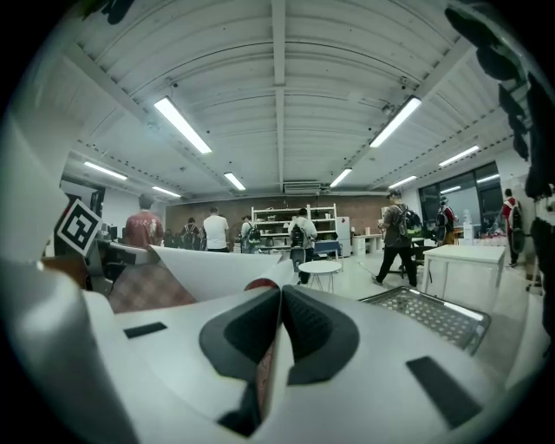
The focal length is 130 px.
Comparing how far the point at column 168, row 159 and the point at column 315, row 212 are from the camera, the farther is the point at column 315, row 212.
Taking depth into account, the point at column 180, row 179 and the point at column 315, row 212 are 4.74 metres apart.
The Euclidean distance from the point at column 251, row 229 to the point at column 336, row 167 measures 2.95 metres.
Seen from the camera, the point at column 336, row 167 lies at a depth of 3.48 metres.
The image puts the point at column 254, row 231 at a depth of 3.23 metres.
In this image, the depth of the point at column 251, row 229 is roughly 3.24 metres.
